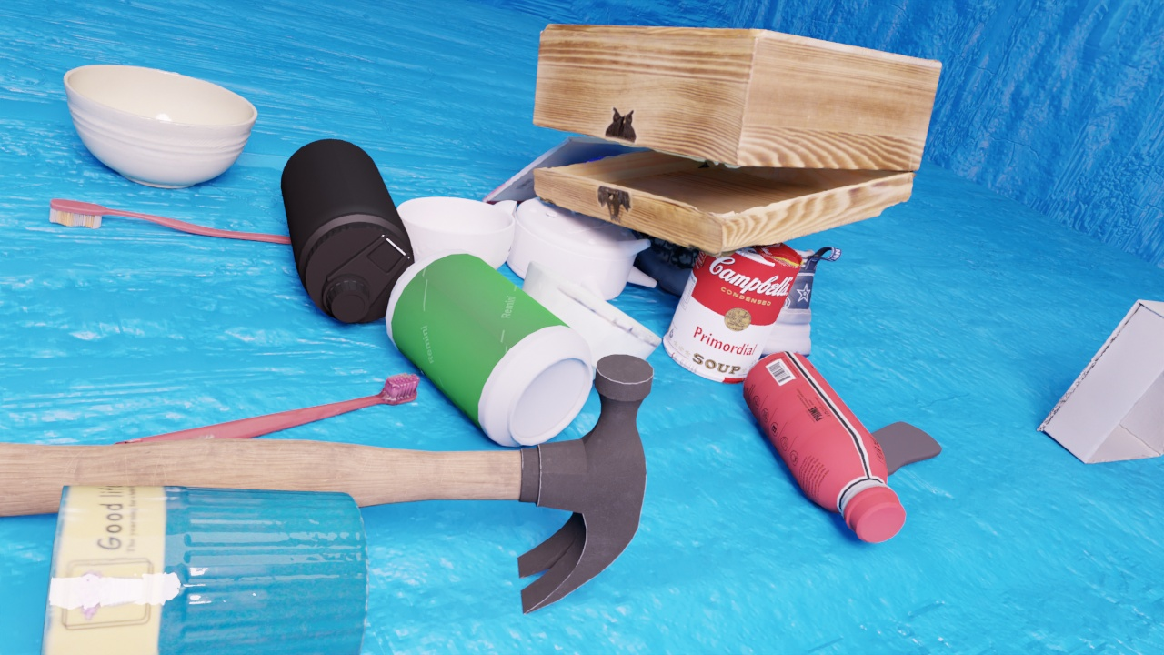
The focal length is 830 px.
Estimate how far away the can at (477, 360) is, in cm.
56.4
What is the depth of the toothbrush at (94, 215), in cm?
66.5
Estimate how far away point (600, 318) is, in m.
0.61
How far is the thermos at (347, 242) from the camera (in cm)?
65.8
